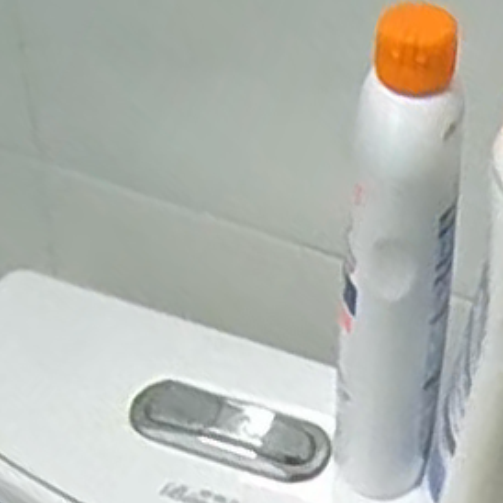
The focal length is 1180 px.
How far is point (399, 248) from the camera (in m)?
0.496
